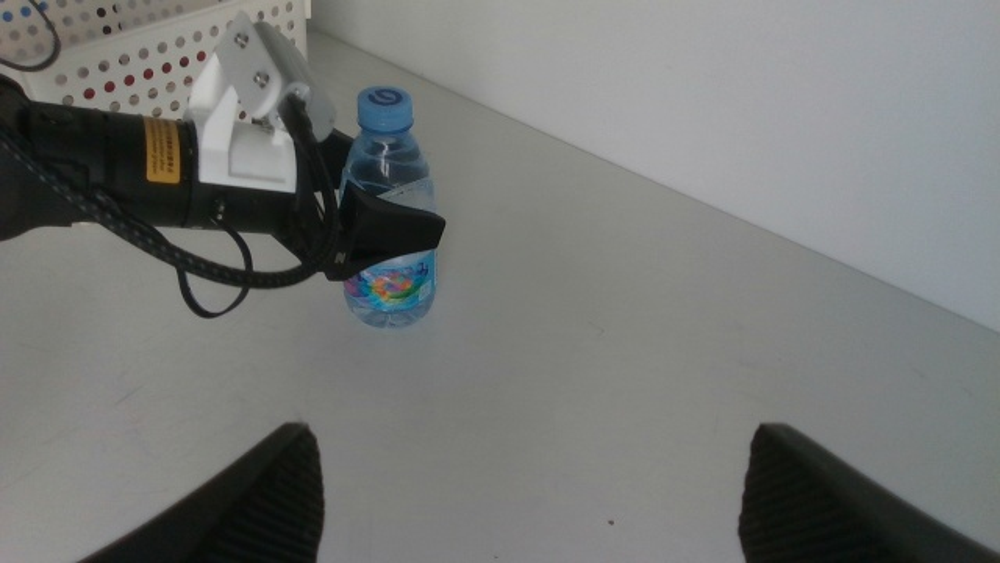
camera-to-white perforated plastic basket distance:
530 millimeters
